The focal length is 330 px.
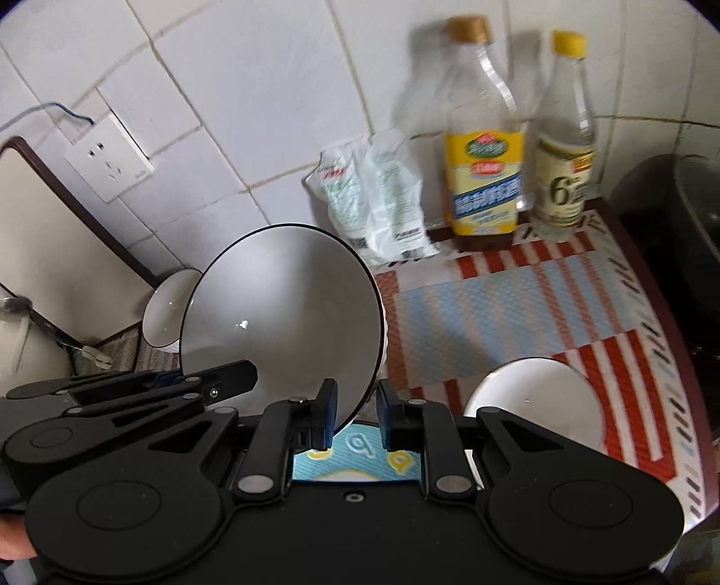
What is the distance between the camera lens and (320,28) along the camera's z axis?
196mm

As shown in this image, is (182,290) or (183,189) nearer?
(183,189)

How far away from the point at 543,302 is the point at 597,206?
0.612ft

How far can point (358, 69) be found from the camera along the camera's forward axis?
0.234m

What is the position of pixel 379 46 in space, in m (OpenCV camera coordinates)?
(0.019, -0.224, 0.215)

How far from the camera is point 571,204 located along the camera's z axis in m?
0.290

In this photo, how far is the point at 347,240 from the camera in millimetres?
360

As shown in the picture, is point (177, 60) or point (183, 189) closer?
point (177, 60)

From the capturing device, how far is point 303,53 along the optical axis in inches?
8.44

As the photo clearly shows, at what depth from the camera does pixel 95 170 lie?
10.06 inches

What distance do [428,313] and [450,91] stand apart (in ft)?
0.734

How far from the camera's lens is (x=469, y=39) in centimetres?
17.7

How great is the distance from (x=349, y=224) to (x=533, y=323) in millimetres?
216

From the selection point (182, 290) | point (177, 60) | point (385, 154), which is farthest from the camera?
point (182, 290)

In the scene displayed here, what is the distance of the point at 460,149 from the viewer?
258mm

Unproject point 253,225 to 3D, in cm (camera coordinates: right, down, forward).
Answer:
(-12.0, -10.5, 37.4)

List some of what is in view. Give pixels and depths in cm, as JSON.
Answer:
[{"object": "table", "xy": [518, 293], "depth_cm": 33.2}]

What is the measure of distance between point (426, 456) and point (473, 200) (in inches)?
11.51
